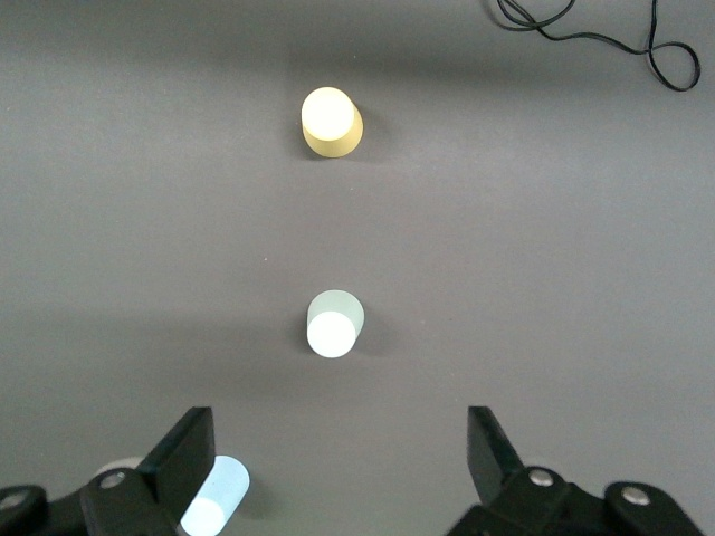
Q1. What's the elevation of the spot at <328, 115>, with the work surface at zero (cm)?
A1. roughly 8.8 cm

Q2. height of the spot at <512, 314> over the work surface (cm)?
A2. roughly 0.0 cm

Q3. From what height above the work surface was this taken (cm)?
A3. roughly 57.2 cm

